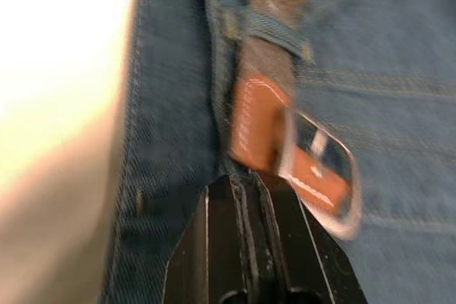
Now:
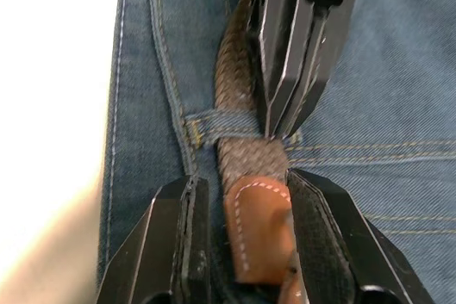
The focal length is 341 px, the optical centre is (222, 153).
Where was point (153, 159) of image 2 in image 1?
[175, 56]
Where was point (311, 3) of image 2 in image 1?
moved
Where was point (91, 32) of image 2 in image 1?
out of view
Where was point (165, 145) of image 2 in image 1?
[188, 46]
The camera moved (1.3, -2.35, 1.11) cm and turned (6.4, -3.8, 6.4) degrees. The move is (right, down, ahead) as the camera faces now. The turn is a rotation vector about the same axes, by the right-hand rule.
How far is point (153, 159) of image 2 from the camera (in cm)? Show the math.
Match in image 1: (175, 56)
Lens distortion: small
Without the rotation = (175, 56) rotated by (-6.4, 3.8, -6.4) degrees = (191, 101)
Parallax in y = 101 - 159 = -58 px
Pixels from centre = 101 - 153 = -52 px
Depth = (focal length * move down - pixels from centre * move ahead) / parallax = (341 * (-2.35) - (-52) * 1.11) / (-58) = (-801.35 - (-57.72)) / (-58) = -743.63 / (-58) = 12.8 cm
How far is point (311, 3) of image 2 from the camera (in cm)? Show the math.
Match in image 1: it moved, so can't triangulate
Depth ≈ 11.3 cm
